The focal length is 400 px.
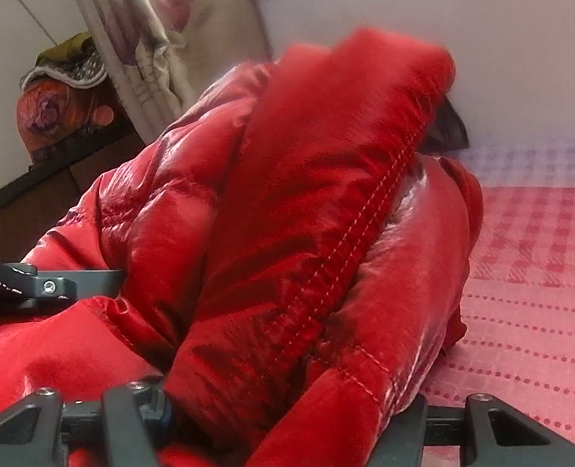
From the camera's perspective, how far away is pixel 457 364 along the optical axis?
198 millimetres

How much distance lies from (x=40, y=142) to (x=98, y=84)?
8.13 inches

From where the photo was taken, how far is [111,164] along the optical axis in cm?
94.9

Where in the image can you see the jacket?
(312,234)

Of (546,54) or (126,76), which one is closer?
(546,54)

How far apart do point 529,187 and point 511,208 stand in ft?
0.153

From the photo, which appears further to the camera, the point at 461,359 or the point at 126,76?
the point at 126,76

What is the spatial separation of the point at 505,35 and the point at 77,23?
51.63 inches

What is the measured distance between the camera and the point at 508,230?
30.2 cm

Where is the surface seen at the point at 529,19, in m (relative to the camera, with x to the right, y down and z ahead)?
(0.275, -0.248, 0.361)

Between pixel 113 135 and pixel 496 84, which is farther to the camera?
pixel 113 135

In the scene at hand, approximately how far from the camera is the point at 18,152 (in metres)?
1.153

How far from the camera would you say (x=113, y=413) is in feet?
0.250

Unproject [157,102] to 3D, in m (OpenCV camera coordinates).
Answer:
(-0.270, -0.281, 0.815)

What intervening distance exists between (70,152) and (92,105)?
4.95 inches

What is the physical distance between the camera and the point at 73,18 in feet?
3.728

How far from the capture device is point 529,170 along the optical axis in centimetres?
38.5

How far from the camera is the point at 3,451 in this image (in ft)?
0.174
